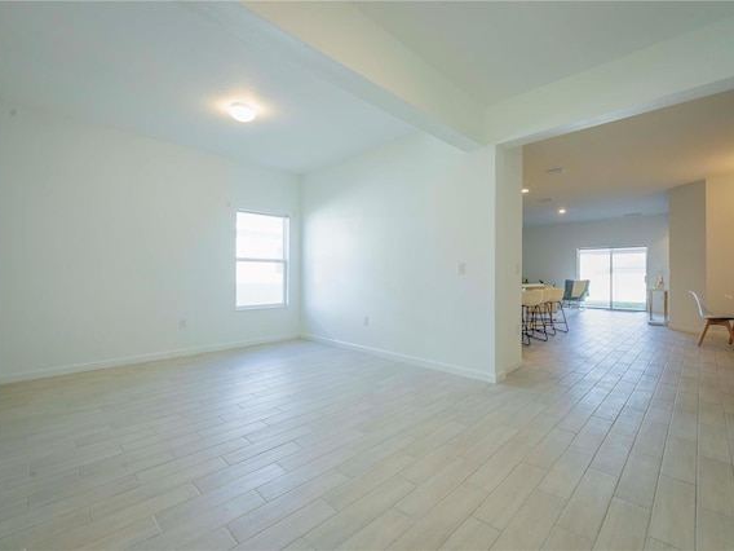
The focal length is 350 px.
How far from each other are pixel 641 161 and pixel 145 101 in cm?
622

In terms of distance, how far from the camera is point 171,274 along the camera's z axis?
15.2 feet

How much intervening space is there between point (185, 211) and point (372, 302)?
278 cm

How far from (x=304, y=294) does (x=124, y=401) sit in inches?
123

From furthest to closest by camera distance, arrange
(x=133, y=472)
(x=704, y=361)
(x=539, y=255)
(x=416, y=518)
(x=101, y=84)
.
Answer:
(x=539, y=255)
(x=704, y=361)
(x=101, y=84)
(x=133, y=472)
(x=416, y=518)

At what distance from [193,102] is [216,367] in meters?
2.83

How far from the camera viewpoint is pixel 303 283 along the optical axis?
19.4ft

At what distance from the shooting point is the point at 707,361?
393cm

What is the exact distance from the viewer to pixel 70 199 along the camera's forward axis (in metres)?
3.96

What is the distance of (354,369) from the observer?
13.0 feet

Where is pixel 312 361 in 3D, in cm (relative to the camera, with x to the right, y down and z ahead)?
(-67, 107, 433)

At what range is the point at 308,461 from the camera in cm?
202

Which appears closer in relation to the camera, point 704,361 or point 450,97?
point 450,97

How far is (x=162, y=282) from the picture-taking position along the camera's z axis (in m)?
4.56

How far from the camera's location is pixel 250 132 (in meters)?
4.20

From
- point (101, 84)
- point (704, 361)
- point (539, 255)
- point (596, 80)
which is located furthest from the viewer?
point (539, 255)

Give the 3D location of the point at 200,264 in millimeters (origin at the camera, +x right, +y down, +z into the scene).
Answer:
(-2277, -151, 4894)

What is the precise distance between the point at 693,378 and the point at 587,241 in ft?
26.1

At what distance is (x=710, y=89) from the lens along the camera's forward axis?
7.30 feet

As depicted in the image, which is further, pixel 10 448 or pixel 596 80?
pixel 596 80

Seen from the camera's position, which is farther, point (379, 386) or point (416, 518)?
point (379, 386)

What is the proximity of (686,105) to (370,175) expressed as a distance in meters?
3.41

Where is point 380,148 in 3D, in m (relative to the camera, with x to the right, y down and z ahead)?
(0.19, -1.69, 4.58)
